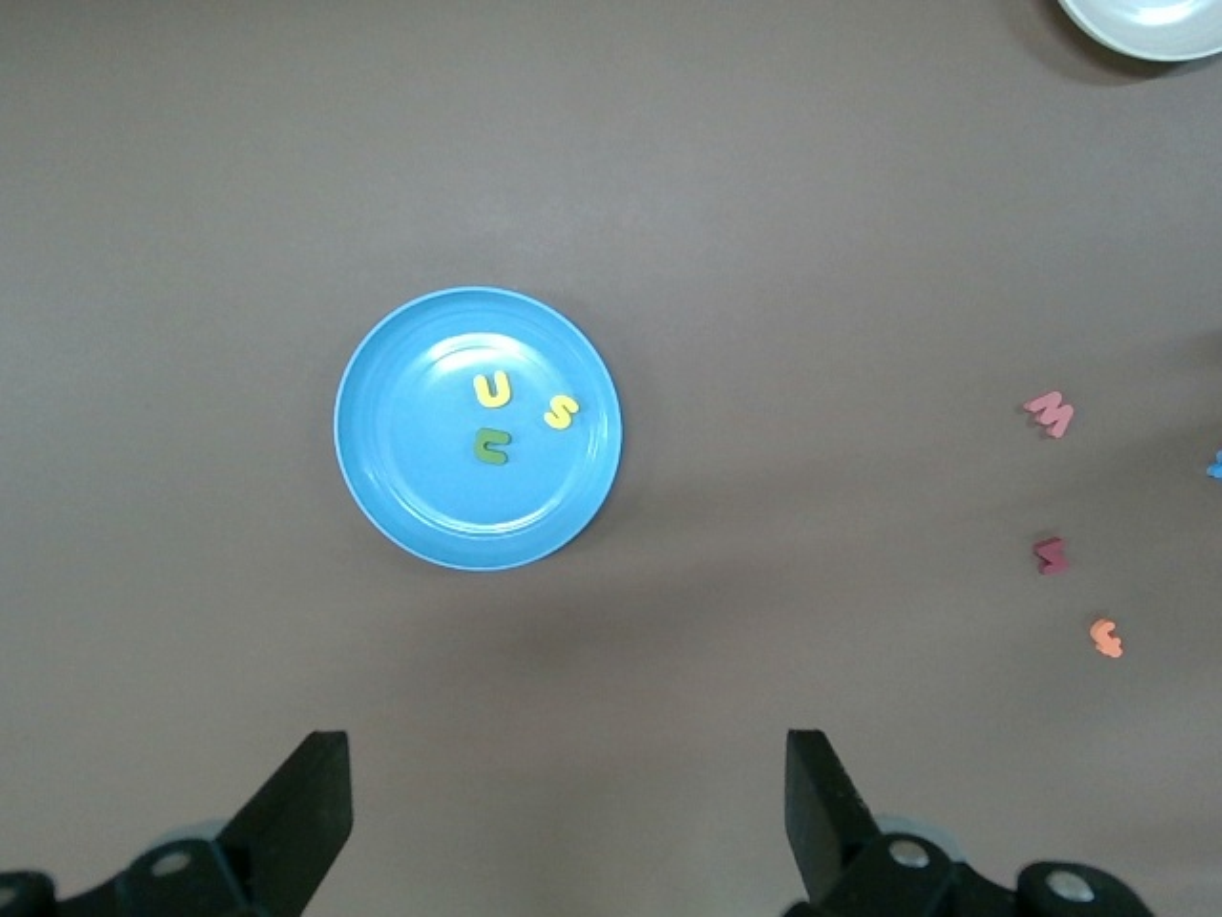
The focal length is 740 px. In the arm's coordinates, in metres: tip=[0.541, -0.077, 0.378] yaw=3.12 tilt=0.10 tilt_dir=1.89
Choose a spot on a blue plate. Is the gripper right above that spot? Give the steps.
Blue plate: pixel (478, 405)
Where the gripper would land: (584, 460)
Offset right in the picture ≈ -0.074 m
Offset up in the picture ≈ 0.039 m
Picture right, in the arm's axes = (cos(yaw), sin(yaw)) = (cos(3.12), sin(3.12)) = (-1.000, 0.022)
Picture up, in the arm's axes = (-sin(yaw), cos(yaw)) = (-0.022, -1.000)
Move = offset right × picture right + offset up × picture up = -0.074 × (-1.000, 0.022) + 0.039 × (-0.022, -1.000) = (0.073, -0.041) m
New position = tip + move = (0.541, -0.077) + (0.073, -0.041) = (0.614, -0.118) m
Distance to move = √(0.073² + (-0.041)²) = 0.084 m
Lined up (within 0.02 m)? 0.084 ≥ 0.02, so no
